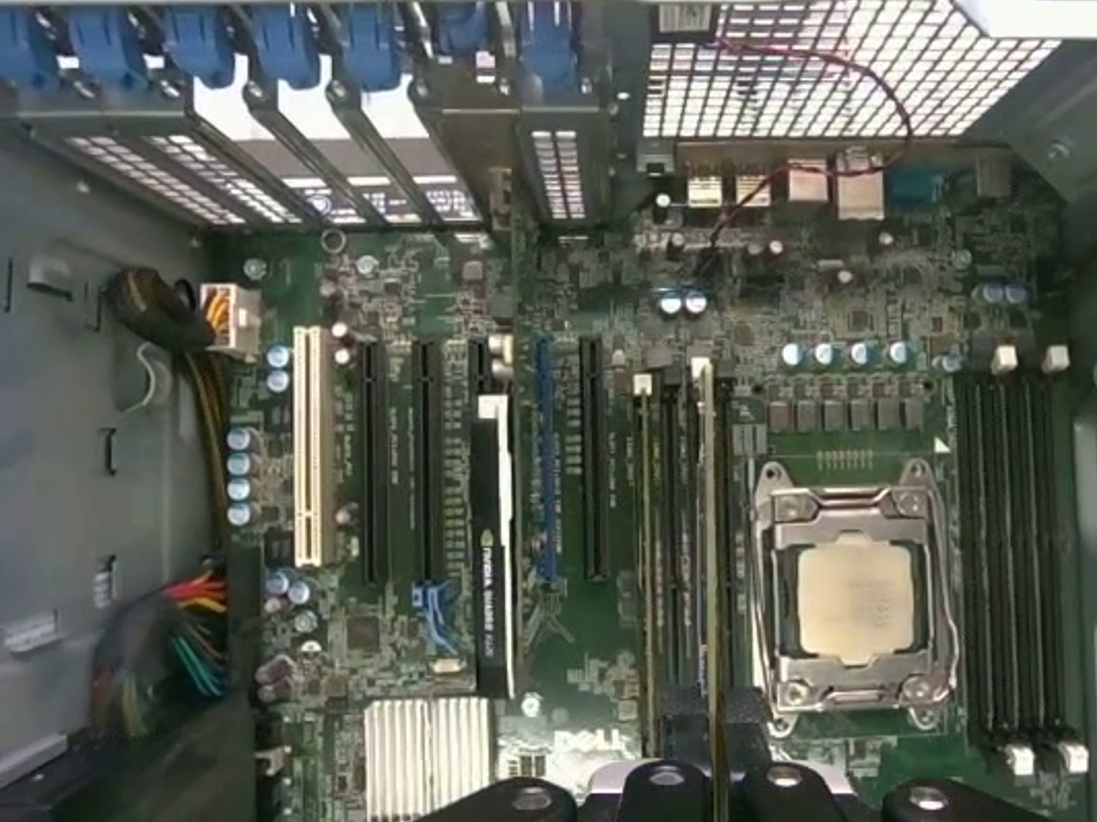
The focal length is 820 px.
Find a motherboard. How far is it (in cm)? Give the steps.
Position in the image: (561, 481)
Edges: (233, 551), (1069, 503)
Span in pixels = √((1069 - 233)² + (551 - 503)²) = 837 px
Actual span ≈ 31.1 cm
Depth = focal length × actual span / span in pixels = 820 × 31.1 / 837 = 30.5 cm
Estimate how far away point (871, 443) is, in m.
0.312
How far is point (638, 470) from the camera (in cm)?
30.7
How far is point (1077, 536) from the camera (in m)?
0.316
